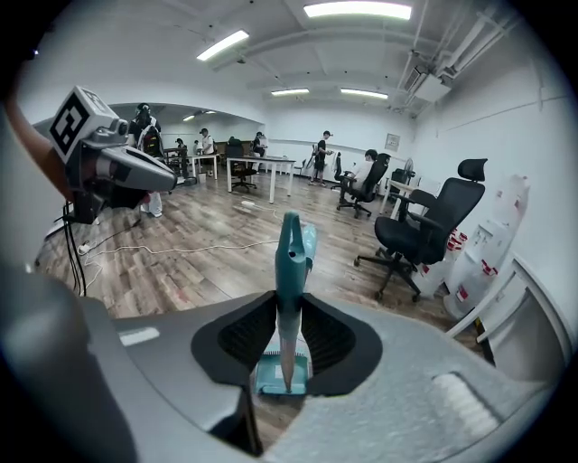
The surface at (186, 142) and the teal broom at (287, 263): distance? In metres, please. Tell me briefly.
Somewhere around 8.42 m.
i need the depth for the surface at (209, 208)
In metres, please. Answer in a sentence.
It's about 1.96 m away.
Is the teal broom at (287, 263) out past 0.04 m from the camera? Answer yes or no.
Yes
Where along the depth axis is the surface at (186, 142), counting from the camera? In metres, please. Tell me briefly.
About 5.21 m from the camera.
Depth to the surface at (192, 283), please. In metres, please. Tell me briefly.
0.83 m from the camera.
